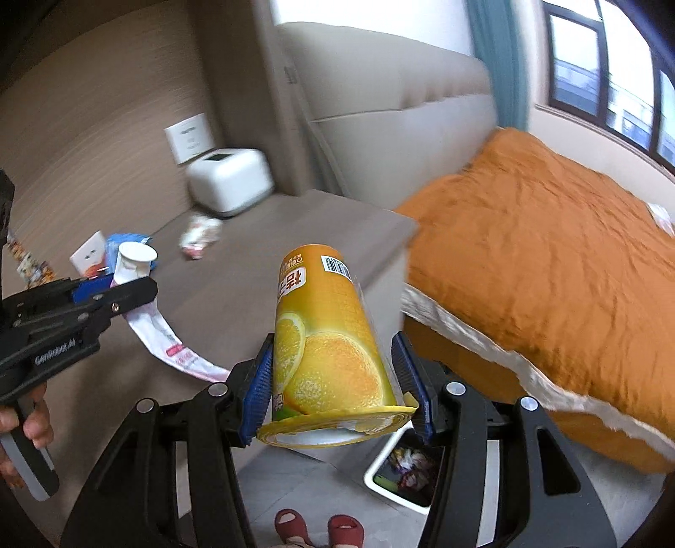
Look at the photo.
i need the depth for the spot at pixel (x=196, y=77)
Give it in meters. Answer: 0.35
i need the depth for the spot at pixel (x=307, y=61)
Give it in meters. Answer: 0.41
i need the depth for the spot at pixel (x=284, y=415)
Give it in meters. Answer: 0.07
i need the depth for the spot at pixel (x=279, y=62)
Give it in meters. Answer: 0.27
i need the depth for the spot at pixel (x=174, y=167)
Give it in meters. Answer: 0.42
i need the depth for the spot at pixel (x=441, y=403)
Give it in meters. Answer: 0.07
